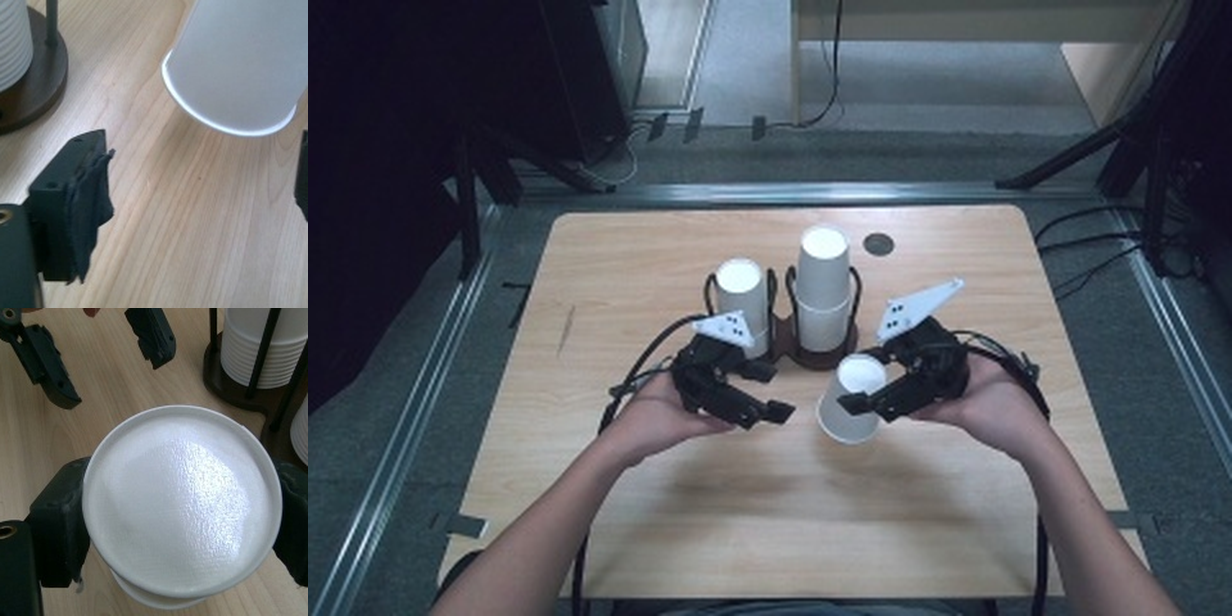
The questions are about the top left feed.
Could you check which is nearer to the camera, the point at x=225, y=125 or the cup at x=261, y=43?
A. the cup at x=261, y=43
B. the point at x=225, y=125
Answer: A
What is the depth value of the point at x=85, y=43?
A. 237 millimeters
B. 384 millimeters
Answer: A
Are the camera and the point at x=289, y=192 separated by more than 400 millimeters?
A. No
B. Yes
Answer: A
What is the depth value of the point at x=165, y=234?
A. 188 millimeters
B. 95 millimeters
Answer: A
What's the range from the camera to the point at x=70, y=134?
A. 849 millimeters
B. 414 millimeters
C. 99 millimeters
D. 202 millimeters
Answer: D
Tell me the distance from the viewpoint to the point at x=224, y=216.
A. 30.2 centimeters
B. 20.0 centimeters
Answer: B
